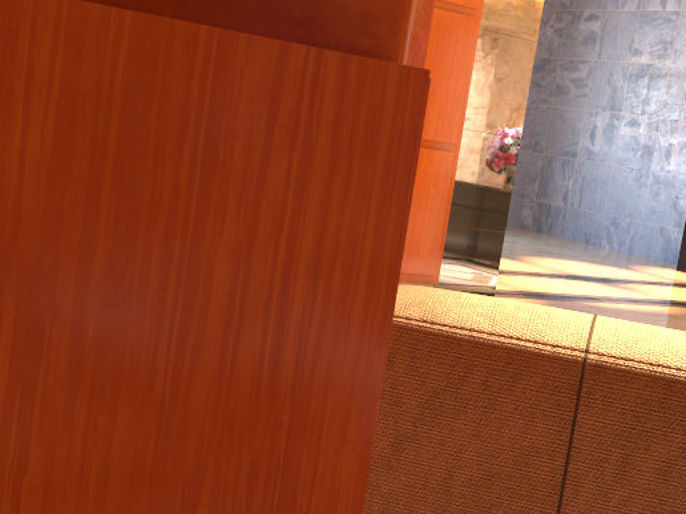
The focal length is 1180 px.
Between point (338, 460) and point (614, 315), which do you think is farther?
point (614, 315)

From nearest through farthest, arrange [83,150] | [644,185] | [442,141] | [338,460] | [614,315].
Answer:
[83,150] < [338,460] < [442,141] < [614,315] < [644,185]

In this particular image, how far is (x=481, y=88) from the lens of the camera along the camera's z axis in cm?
713

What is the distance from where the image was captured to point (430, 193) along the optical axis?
23.0ft

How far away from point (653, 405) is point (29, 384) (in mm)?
674

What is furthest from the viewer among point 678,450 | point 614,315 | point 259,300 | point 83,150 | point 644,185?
point 644,185

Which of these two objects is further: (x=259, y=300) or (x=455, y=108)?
(x=455, y=108)

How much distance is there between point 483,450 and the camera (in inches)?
39.5

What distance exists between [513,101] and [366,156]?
6.97 meters

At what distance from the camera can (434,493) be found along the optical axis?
1.03 m

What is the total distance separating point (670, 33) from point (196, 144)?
15885mm

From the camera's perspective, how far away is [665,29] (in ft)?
50.8

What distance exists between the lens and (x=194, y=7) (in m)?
0.43

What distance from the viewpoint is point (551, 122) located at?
17140mm

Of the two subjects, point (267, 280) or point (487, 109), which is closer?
point (267, 280)

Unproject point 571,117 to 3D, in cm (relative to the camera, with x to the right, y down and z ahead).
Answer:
(327, -200, 1682)

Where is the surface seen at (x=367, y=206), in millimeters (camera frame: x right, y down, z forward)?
(10, -19, 454)

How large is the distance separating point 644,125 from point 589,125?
1.00 m

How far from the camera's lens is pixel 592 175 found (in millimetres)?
16393

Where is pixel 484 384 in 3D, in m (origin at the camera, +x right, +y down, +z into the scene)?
(0.12, 0.11, 0.99)

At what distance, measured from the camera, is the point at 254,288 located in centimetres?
43

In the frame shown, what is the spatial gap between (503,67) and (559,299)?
2741mm

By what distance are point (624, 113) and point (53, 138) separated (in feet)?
53.1
